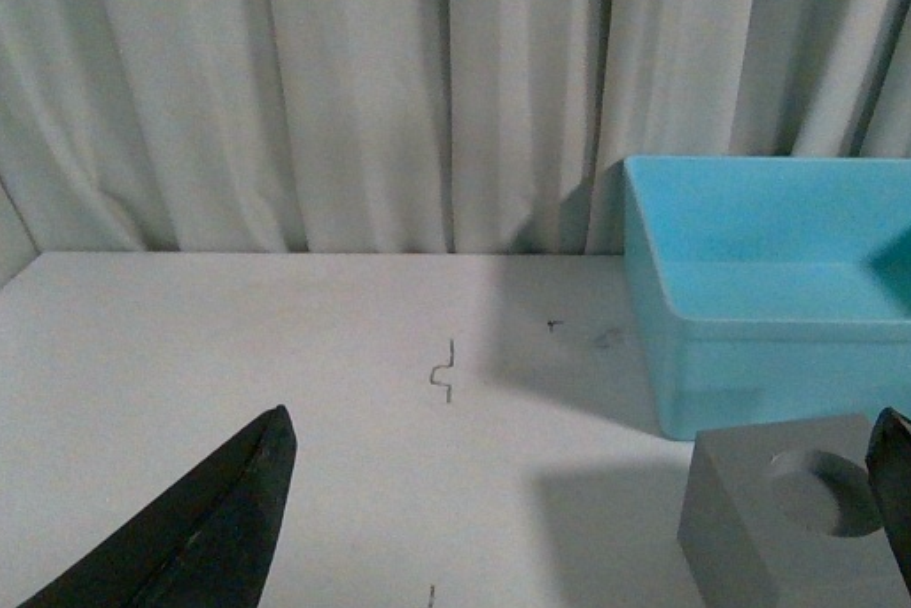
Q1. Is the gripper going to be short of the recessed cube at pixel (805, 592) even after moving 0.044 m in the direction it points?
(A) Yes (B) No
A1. (A)

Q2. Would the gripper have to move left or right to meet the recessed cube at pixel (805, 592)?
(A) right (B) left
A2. (A)

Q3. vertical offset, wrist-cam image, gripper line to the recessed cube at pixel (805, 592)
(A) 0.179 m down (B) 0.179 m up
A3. (A)

